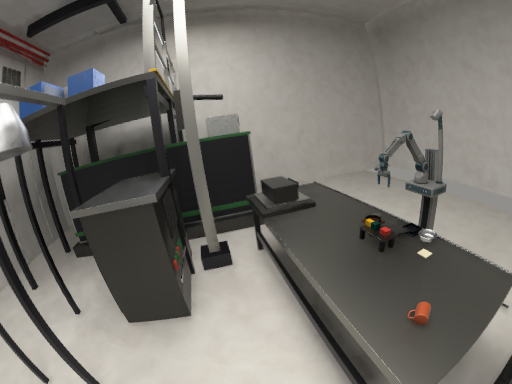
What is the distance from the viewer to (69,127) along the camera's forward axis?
9.459 ft

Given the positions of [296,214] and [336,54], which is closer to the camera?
[296,214]

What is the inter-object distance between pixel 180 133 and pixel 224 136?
1763 mm

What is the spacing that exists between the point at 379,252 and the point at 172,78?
4.580 metres

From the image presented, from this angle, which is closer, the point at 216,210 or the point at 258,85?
the point at 216,210

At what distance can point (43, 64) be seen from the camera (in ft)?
10.570

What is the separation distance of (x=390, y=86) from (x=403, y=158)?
96.33 inches

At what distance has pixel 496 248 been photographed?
164.2 cm

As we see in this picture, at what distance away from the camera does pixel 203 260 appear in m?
2.614

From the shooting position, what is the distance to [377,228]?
1.330 meters

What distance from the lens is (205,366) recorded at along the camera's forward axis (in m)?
1.309

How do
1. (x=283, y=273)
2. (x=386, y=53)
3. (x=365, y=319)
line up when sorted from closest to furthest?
(x=365, y=319), (x=283, y=273), (x=386, y=53)

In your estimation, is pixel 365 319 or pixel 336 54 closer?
pixel 365 319

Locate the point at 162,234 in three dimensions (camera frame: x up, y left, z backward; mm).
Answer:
(-344, 756, -1665)

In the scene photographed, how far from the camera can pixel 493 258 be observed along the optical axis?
5.008 ft

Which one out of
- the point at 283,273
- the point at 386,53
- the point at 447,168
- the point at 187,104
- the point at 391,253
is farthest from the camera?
the point at 386,53

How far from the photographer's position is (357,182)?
551.1 centimetres

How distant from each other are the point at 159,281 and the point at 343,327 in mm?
1632

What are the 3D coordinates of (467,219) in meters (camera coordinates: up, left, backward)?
(-0.466, -3.587, -2.528)

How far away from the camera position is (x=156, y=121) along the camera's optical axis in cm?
209.0

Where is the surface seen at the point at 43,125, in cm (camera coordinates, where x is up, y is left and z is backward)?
(96.7, 309.0, -206.5)

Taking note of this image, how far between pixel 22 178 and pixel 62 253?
2976mm

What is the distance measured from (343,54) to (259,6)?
296.2cm
